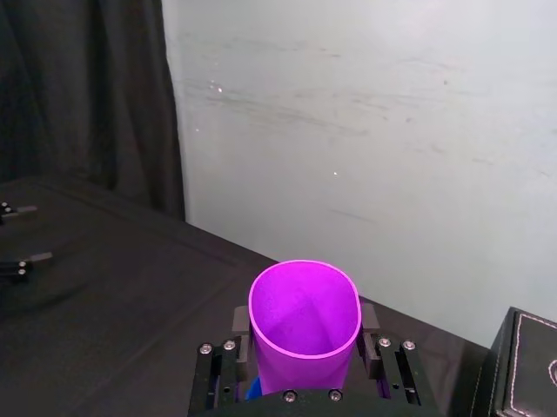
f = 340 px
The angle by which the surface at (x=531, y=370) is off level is 0 deg.
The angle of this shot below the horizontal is 28 deg.
